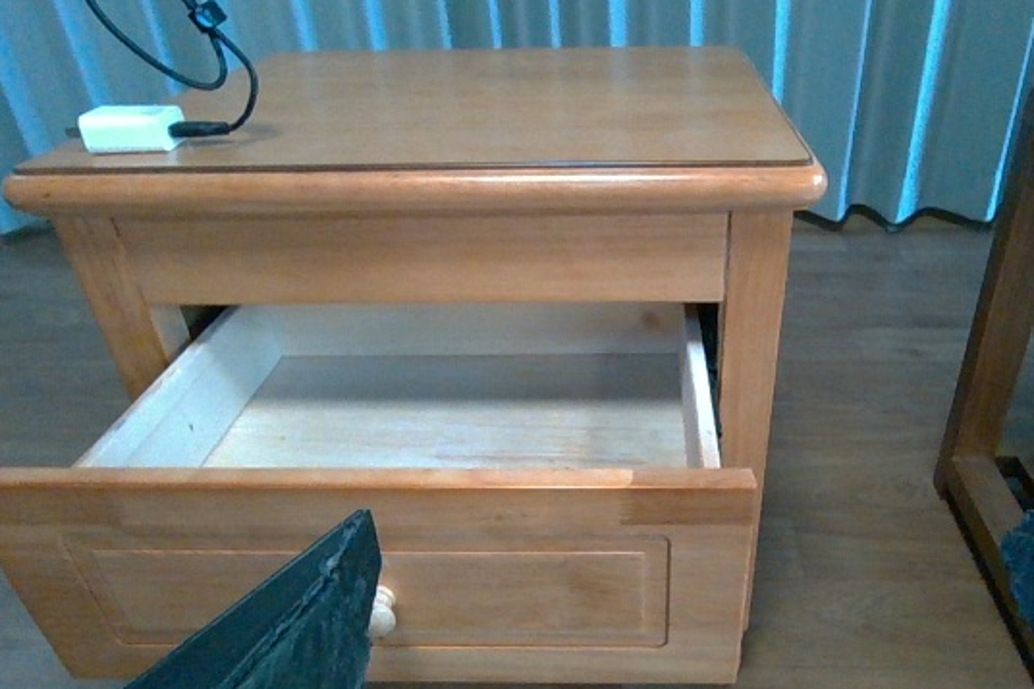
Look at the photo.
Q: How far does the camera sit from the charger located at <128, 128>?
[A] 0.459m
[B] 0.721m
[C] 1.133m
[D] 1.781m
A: [A] 0.459m
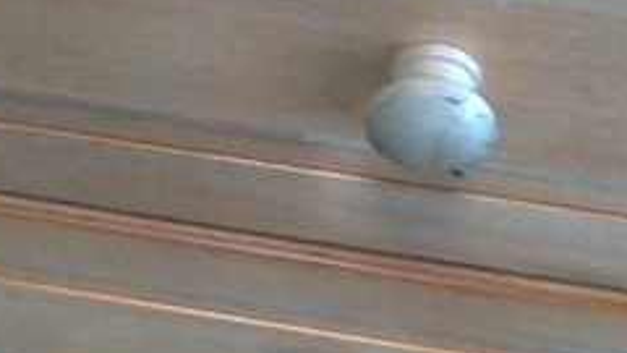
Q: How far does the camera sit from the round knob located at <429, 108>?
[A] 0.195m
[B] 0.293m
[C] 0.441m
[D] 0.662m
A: [A] 0.195m
